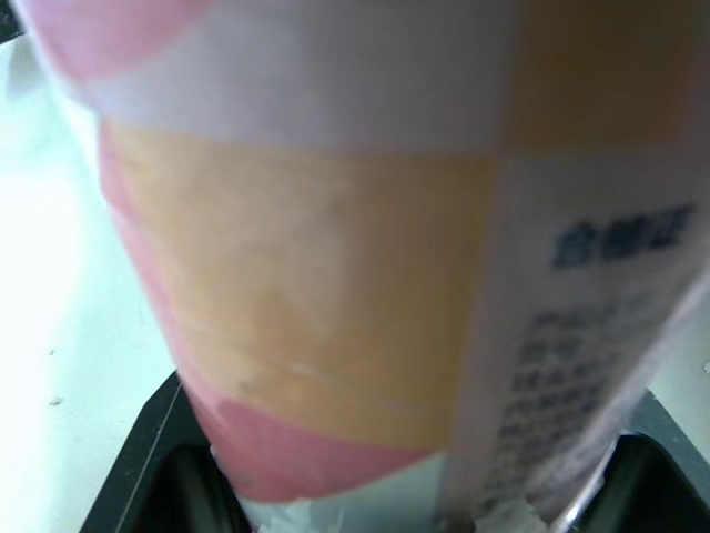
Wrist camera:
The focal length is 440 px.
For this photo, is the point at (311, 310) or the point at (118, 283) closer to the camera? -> point at (311, 310)
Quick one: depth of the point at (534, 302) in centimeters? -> 5.0
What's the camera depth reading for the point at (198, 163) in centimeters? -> 5.1
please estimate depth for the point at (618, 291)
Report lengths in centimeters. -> 5.4
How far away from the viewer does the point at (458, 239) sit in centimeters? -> 4.7
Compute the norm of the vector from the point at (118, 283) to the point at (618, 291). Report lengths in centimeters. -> 15.1
